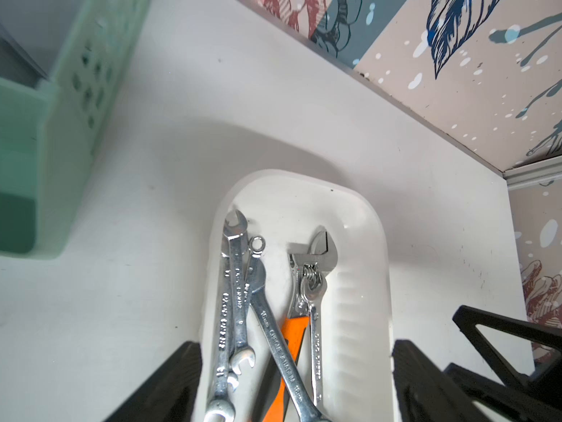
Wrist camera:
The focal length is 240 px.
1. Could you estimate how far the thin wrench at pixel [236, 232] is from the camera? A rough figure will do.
9 inches.
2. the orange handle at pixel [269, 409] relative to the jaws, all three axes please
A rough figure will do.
1 inch left, 6 inches down and 2 inches forward.
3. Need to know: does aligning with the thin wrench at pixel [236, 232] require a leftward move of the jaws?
Yes.
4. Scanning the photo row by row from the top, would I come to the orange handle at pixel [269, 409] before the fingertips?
No.
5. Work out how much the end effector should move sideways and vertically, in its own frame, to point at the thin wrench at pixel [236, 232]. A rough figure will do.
The alignment correction needed for the thin wrench at pixel [236, 232] in the gripper's own frame is 2 inches left and 1 inch down.
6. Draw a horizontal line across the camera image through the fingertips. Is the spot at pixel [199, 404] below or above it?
The spot at pixel [199, 404] appears below the fingertips in the camera image.
